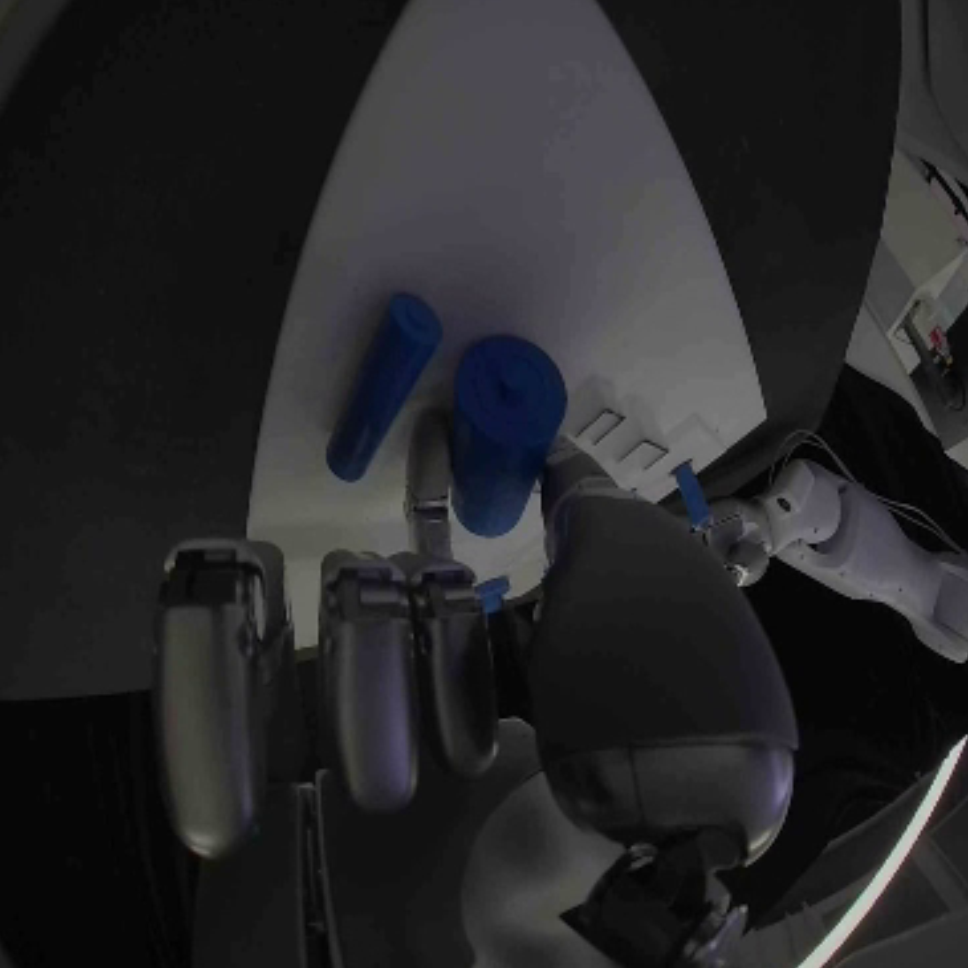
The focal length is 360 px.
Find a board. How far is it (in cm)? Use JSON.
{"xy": [534, 176], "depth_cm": 6.4}
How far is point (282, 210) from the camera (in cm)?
5.2
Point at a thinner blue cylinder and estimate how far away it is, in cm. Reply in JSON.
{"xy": [380, 388], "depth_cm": 8.2}
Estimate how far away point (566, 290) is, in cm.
9.3
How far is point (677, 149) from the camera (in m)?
0.066
